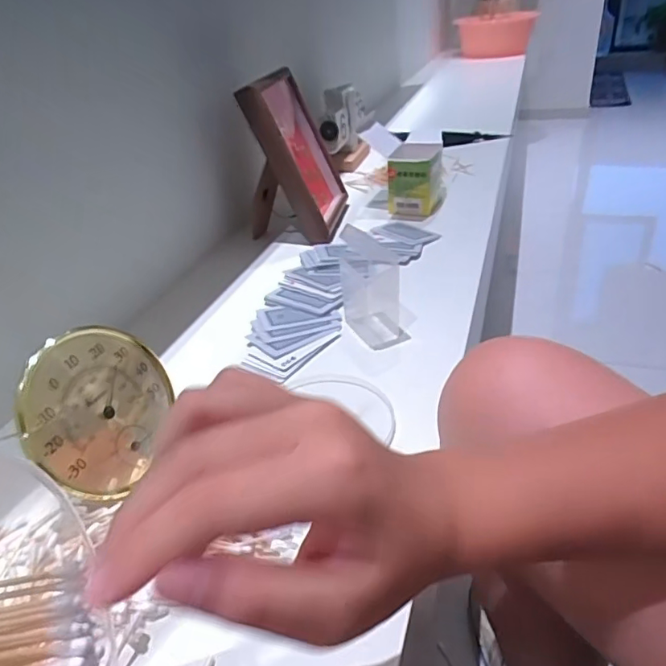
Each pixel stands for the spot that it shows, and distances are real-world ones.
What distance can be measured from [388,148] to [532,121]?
6.753 feet

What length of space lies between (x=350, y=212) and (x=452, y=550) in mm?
690

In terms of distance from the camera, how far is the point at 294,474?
149 millimetres

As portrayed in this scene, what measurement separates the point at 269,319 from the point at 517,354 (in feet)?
0.954

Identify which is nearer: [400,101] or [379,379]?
[379,379]

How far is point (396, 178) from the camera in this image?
779mm

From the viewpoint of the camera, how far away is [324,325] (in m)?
0.558

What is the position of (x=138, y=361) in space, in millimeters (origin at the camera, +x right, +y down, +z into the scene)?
(-154, 23, 419)

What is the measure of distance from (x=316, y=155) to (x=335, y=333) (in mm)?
373

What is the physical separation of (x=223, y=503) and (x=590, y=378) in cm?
26.8

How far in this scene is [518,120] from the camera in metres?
2.516

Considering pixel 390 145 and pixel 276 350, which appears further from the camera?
pixel 390 145

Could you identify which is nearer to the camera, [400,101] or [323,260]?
[323,260]

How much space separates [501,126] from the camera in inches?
96.26

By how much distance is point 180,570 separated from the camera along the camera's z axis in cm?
14.1

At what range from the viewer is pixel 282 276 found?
0.646m

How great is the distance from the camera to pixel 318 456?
0.154 m

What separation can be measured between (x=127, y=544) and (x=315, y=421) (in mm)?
63

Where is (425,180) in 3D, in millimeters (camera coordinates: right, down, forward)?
(135, -222, 769)

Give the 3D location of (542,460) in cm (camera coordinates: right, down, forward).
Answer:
(9.1, 5.6, 23.0)

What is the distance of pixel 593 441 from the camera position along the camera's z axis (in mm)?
242

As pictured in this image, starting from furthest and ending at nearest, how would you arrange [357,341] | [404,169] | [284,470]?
1. [404,169]
2. [357,341]
3. [284,470]

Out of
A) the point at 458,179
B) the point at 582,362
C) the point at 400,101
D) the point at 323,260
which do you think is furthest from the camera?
the point at 400,101
